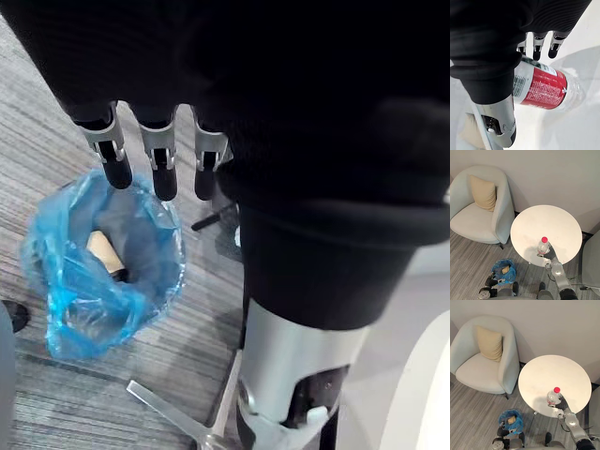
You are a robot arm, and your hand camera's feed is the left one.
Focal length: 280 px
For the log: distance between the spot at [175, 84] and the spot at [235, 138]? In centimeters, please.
2.2 cm

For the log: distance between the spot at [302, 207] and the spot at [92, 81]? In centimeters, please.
6.6 cm

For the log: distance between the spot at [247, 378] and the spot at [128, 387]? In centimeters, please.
70.6 cm

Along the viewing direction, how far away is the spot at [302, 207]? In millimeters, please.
57 mm

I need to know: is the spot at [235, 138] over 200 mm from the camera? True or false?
false

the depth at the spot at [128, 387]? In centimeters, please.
65.6 cm

